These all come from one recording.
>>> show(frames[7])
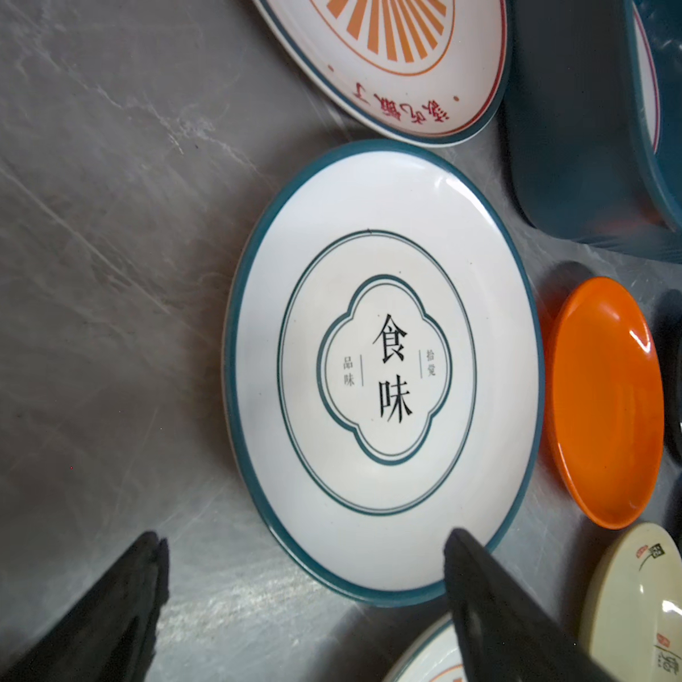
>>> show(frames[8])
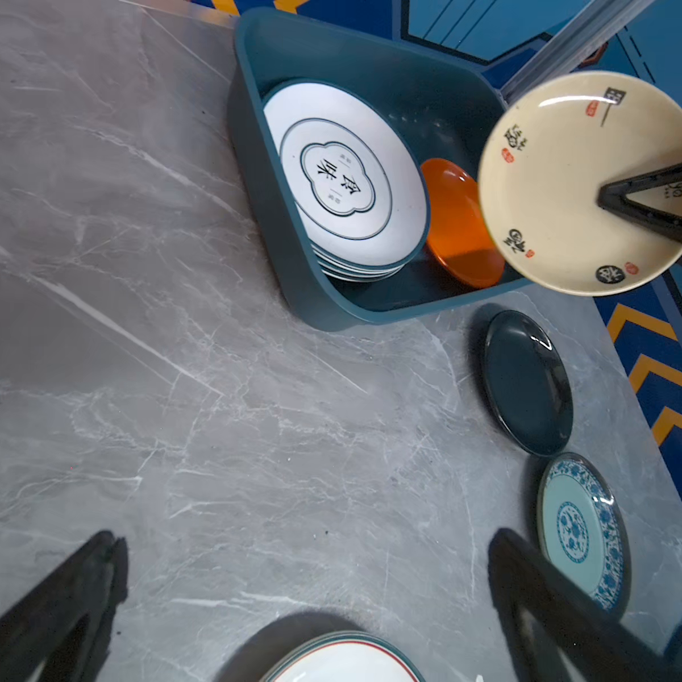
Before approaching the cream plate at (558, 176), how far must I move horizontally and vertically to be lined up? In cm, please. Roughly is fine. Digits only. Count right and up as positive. 20, 6
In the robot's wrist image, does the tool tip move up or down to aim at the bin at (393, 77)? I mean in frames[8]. up
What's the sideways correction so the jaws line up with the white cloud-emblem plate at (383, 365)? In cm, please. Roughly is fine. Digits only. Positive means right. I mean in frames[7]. 4
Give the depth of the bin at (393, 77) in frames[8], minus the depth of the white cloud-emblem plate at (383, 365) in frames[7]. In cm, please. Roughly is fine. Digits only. 23
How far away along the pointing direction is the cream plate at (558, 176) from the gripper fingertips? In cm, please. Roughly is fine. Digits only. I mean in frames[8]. 25
